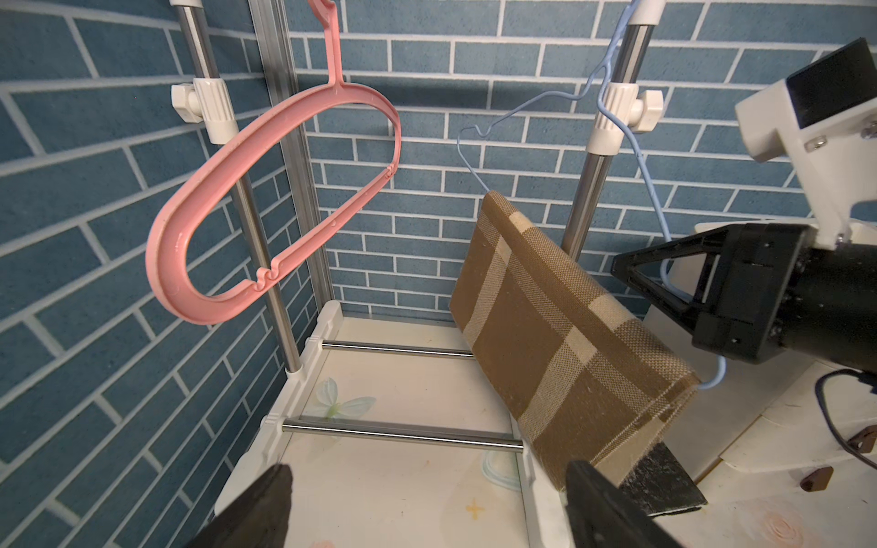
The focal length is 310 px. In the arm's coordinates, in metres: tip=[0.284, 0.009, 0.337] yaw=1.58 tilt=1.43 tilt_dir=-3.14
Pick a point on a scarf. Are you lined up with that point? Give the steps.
Scarf: at (559, 332)
Spot straight below the gripper: below the image
Gap right in the image ≈ 0.140 m
Gap up in the image ≈ 0.187 m
Image right, in the arm's axes = (cos(yaw), sin(yaw)) = (cos(1.58), sin(1.58)) = (-0.009, 1.000)
Image up, in the arm's axes = (-sin(yaw), cos(yaw)) = (-1.000, -0.009)
Move = gap right * image right + gap up * image up = 0.140 * (-0.009, 1.000) + 0.187 * (-1.000, -0.009) = (-0.188, 0.138) m
Target = tip + move = (0.284, 0.009) + (-0.188, 0.138) = (0.096, 0.147) m
Length of the move = sqrt((-0.188)^2 + 0.138^2) = 0.233 m
Lined up (within 0.02 m)? 0.233 >= 0.02, so no
